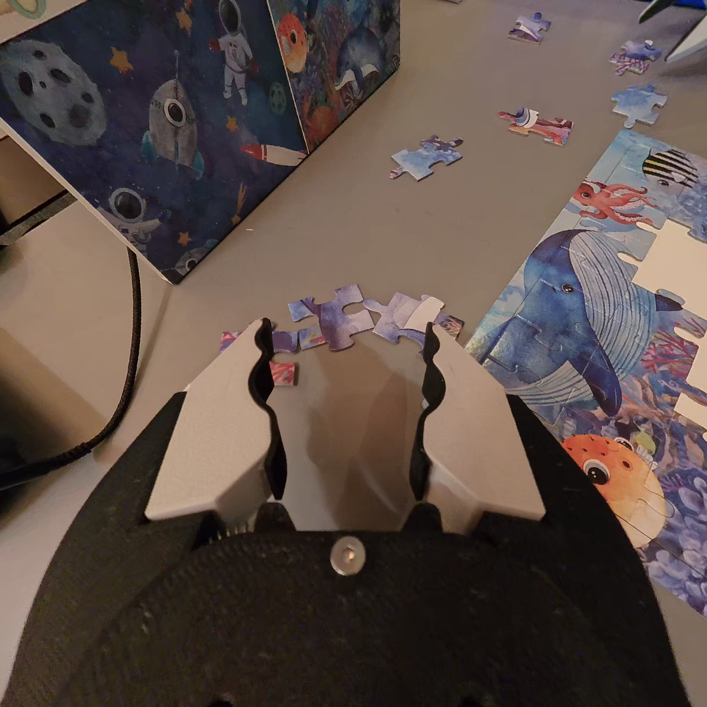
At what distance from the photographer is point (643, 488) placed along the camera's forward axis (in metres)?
0.146

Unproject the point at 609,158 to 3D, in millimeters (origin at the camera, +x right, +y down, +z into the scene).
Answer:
(204, -155, 236)

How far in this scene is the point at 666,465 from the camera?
15.0 cm

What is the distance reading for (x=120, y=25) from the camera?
0.410 feet

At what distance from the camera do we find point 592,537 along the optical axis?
0.185ft

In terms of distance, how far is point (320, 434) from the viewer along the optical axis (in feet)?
0.519

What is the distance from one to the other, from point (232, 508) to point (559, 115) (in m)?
0.370

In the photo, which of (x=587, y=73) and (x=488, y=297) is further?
(x=587, y=73)

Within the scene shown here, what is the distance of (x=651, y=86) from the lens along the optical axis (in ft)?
0.889

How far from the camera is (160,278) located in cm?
19.7

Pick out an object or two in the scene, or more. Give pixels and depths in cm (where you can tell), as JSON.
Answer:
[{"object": "partly built sea puzzle", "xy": [581, 329], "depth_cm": 18.0}, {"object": "picture box", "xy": [160, 107], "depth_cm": 14.8}, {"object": "black cable", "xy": [136, 337]}]

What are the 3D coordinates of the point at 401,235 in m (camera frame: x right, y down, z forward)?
(0.034, -0.084, 0.210)

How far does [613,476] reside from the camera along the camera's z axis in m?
0.148

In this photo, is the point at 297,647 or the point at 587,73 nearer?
the point at 297,647

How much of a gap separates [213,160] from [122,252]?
0.302 ft

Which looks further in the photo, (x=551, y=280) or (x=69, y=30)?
(x=551, y=280)

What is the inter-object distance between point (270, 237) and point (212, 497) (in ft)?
0.615

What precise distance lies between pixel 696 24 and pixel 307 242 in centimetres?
37.0
